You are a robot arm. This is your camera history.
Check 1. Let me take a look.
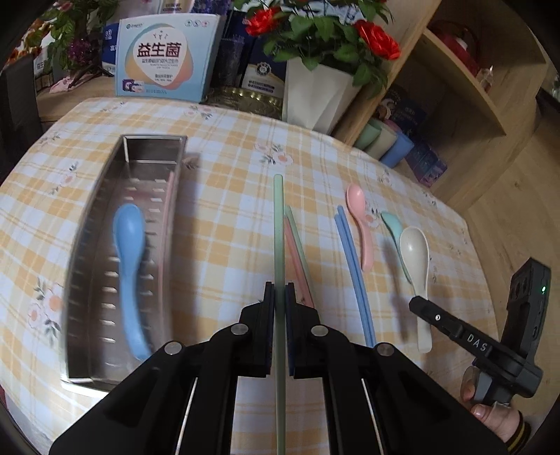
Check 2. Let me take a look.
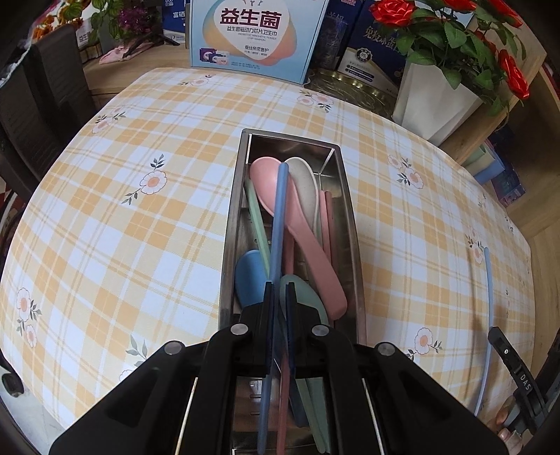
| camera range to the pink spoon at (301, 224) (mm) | 165 |
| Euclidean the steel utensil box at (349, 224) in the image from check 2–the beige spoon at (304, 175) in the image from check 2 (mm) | 63 |
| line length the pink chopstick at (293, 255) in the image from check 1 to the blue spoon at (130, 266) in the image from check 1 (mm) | 174 |
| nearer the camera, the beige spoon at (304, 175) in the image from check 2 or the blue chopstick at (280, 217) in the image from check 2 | blue chopstick |
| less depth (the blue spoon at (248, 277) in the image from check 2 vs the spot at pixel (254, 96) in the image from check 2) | blue spoon at (248, 277) in the image from check 2 |
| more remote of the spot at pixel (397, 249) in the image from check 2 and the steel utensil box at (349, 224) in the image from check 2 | spot at pixel (397, 249) in the image from check 2 |
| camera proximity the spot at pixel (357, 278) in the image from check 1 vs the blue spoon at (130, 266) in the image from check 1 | blue spoon at (130, 266) in the image from check 1 |
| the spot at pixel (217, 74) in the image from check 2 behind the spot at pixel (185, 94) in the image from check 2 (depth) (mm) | 42 |
